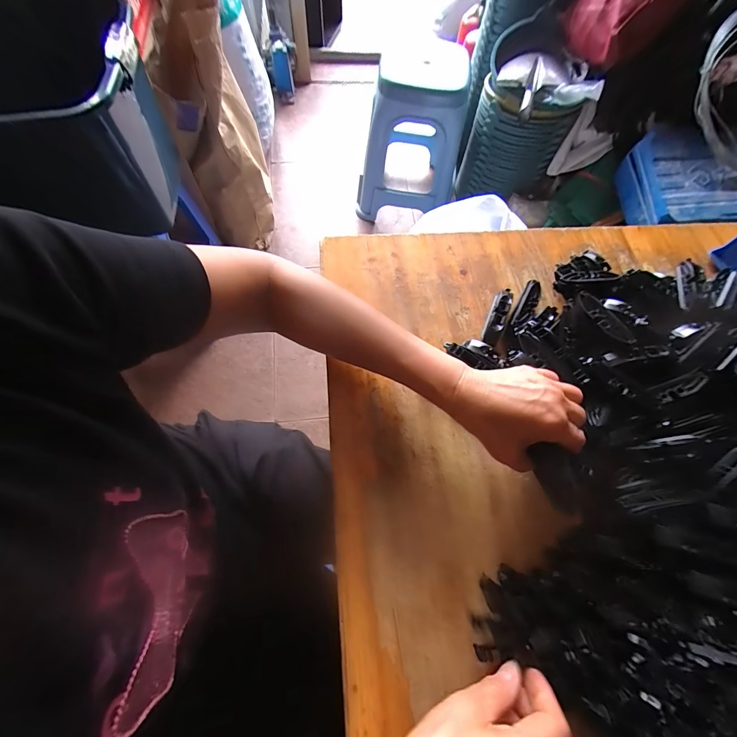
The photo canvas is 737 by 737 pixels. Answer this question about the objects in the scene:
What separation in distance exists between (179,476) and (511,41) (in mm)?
1415

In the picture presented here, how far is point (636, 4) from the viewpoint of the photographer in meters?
0.831

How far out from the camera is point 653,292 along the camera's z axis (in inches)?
15.61

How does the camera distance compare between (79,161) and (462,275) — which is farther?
(79,161)

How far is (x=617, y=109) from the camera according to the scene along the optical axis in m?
1.033

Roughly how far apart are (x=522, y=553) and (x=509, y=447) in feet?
0.333

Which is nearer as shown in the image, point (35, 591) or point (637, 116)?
point (35, 591)

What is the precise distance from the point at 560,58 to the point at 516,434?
1287 millimetres

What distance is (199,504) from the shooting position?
1.013ft

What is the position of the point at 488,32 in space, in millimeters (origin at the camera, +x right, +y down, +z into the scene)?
(397, -1115, 1111)

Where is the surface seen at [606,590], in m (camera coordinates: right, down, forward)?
(0.194, 0.180, 0.272)

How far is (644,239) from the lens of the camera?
45.5 cm

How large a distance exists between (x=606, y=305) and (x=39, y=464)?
1.602 feet

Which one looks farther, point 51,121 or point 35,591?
point 51,121

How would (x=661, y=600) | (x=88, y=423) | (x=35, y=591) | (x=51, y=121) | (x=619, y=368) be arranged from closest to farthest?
(x=35, y=591) < (x=88, y=423) < (x=661, y=600) < (x=619, y=368) < (x=51, y=121)

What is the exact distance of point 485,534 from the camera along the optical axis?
0.979ft

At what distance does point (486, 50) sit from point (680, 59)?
1.820 feet

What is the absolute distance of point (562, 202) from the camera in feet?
3.802

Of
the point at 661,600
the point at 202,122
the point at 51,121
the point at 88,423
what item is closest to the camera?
the point at 88,423

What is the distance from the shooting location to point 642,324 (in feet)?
1.182

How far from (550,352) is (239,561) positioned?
0.383 meters

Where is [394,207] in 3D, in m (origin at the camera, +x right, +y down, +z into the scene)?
(0.110, -0.680, 1.413)

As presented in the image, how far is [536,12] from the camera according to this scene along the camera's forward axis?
3.151ft
